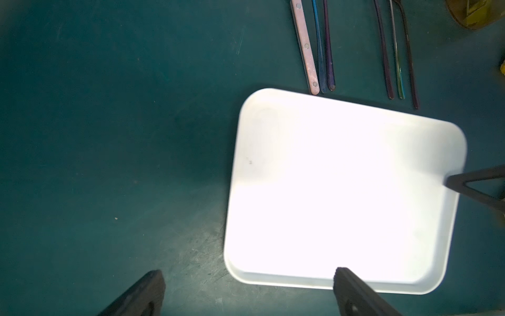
Q: From the jaws, how far left or right is the white tray located at (341, 196)?
A: 5.1 inches right
Q: From the tips of the fingers, how far forward along the approach axis is the white tray located at (341, 196)?
A: 5.7 inches
